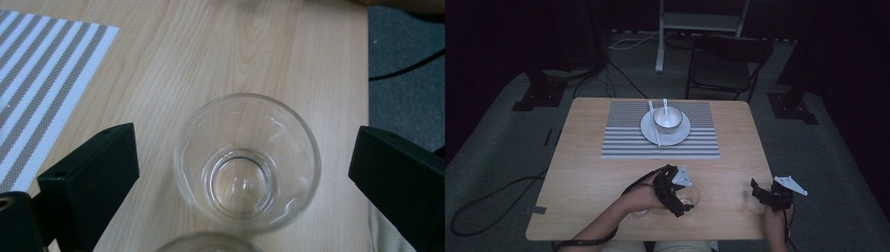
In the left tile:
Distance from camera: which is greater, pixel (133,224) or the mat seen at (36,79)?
the mat seen at (36,79)
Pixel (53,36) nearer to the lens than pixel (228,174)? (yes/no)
no
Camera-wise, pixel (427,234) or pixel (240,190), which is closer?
pixel (427,234)
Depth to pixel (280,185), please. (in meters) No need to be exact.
0.19 metres
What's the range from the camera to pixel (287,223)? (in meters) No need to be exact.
0.18 metres
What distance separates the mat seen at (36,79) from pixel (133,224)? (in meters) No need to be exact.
0.20 metres
